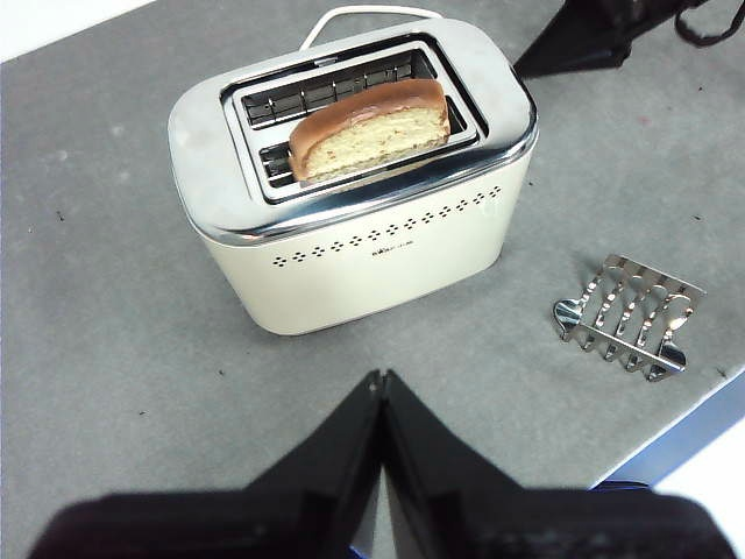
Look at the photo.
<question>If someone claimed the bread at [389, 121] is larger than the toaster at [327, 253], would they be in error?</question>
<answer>yes</answer>
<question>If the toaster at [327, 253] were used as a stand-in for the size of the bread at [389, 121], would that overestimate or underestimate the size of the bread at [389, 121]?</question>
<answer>overestimate</answer>
